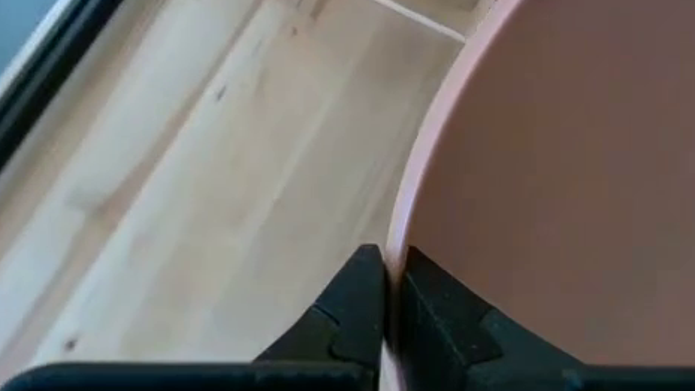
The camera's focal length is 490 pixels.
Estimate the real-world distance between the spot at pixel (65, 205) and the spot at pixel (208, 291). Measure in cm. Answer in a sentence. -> In the real scene, the spot at pixel (65, 205) and the spot at pixel (208, 291) are separated by 12.1 cm, point to point.
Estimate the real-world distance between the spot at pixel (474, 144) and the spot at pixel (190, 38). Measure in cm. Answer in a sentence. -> In the real scene, the spot at pixel (474, 144) and the spot at pixel (190, 38) are separated by 31.6 cm, point to point.
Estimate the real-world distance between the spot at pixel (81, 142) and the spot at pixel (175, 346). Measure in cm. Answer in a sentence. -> In the real scene, the spot at pixel (81, 142) and the spot at pixel (175, 346) are separated by 16.2 cm, point to point.
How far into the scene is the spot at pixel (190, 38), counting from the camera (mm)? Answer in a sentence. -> In camera coordinates, the spot at pixel (190, 38) has a depth of 364 mm.
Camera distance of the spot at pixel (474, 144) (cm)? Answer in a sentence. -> The estimated depth of the spot at pixel (474, 144) from the camera is 10.6 cm.
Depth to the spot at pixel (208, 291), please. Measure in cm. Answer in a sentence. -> The distance between the lens and the spot at pixel (208, 291) is 32.9 cm.
